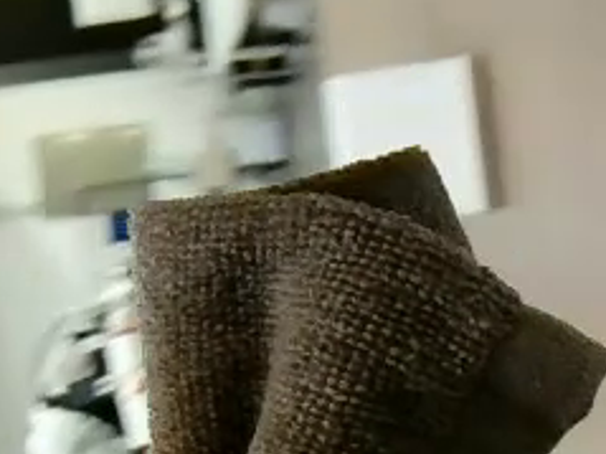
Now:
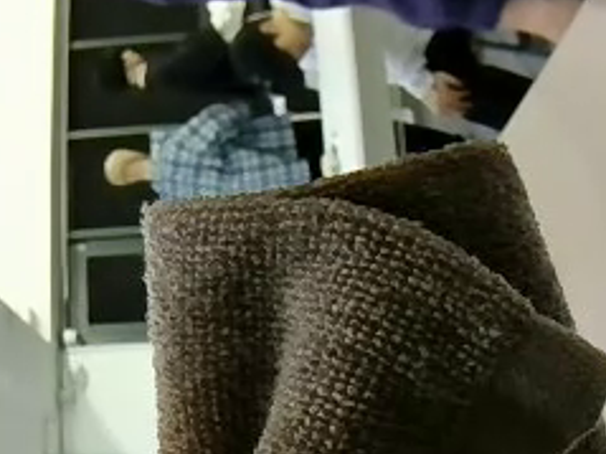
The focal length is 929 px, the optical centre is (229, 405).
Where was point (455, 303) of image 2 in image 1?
moved
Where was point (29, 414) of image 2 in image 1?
out of view
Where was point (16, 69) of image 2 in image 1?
out of view
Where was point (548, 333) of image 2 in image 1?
on the gripper
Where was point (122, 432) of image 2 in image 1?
out of view
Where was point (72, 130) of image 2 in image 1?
out of view
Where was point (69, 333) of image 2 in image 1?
out of view
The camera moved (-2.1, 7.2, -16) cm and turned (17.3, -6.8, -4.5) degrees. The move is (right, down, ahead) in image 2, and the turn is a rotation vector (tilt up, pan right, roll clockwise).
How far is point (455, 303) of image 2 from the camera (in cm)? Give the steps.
Match in image 1: it moved, so can't triangulate
Depth ≈ 11.4 cm
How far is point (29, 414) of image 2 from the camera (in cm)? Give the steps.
Match in image 1: out of view, so can't triangulate
Depth ≈ 561.6 cm
